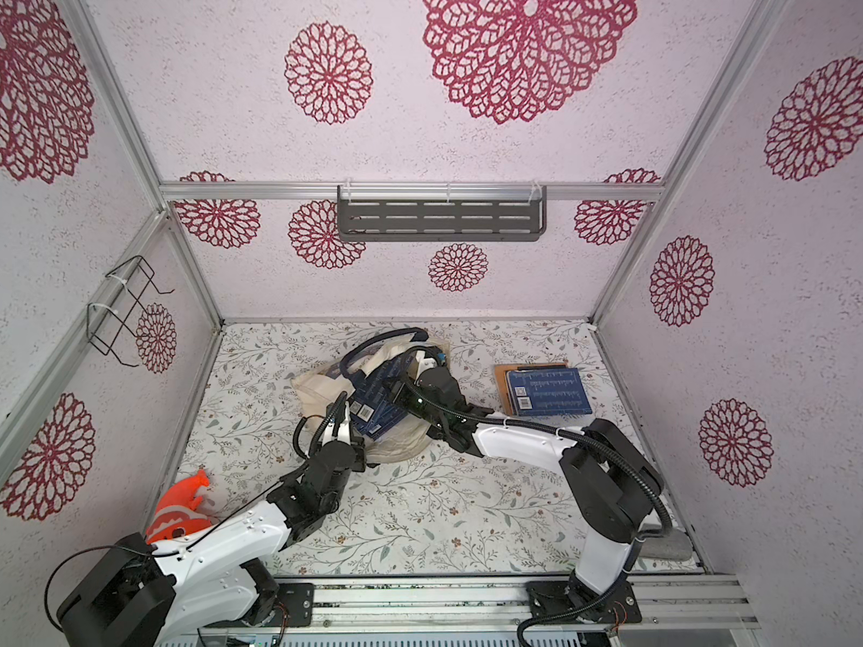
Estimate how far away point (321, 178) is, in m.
0.943
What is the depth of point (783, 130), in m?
0.690
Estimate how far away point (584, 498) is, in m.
0.506
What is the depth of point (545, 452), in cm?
55.0
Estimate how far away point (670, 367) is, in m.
0.967
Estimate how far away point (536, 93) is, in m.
0.807
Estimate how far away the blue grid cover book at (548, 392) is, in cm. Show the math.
Physical span ≈ 19.3 cm
Edge pixels: (510, 394), (586, 390)
Span in pixels = √((586 - 510)² + (394 - 390)²) = 76 px
Focal length ≈ 400 px
Distance = focal length × physical span / span in pixels = 400 × 19.3 / 76 = 101.6 cm
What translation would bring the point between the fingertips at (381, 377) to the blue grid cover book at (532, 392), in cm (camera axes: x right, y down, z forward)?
38.5, 4.7, 14.4
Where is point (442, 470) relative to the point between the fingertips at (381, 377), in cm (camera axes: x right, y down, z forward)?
14.2, 21.9, 4.9
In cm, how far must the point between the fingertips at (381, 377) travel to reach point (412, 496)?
27.4
